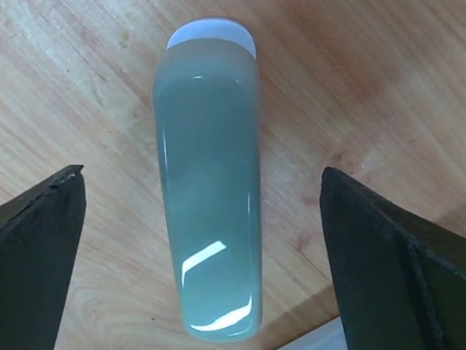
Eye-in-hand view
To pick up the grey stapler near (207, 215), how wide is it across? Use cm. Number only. 2.7
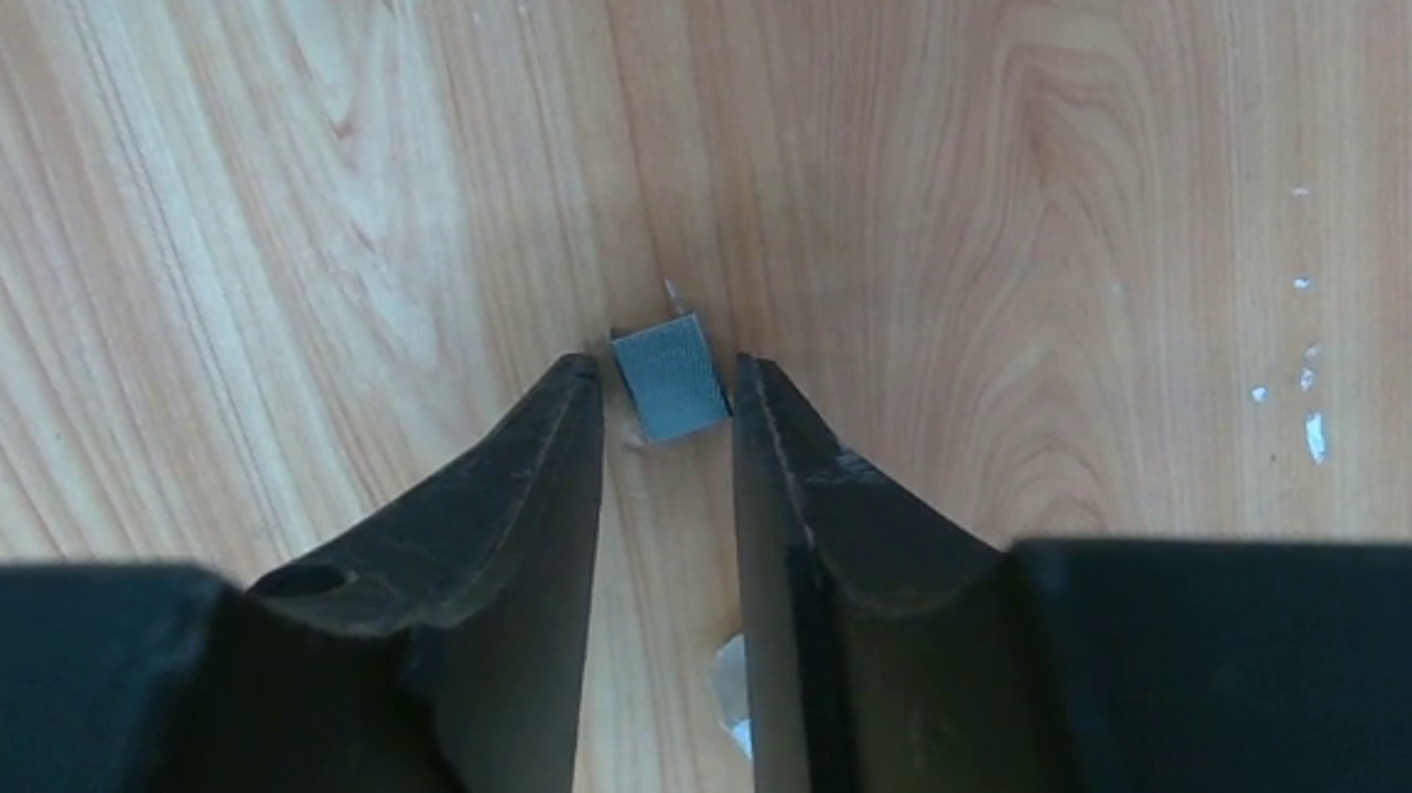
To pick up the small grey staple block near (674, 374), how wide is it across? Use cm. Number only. 1.2
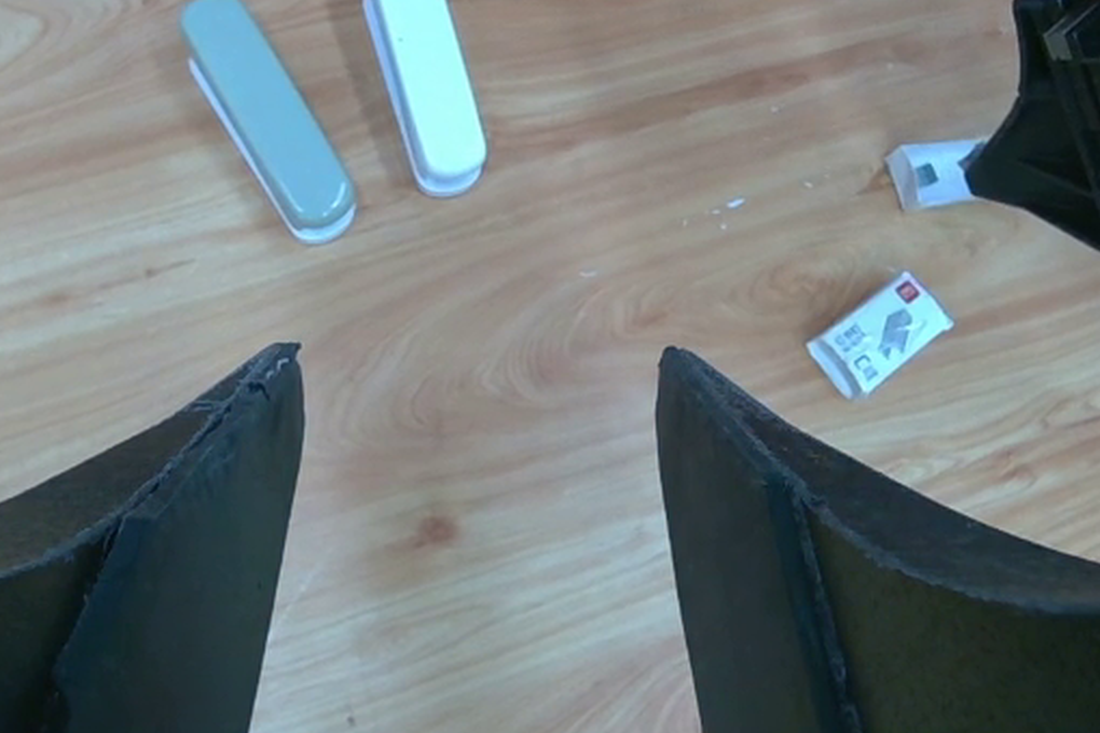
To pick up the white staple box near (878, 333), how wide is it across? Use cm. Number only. 3.1
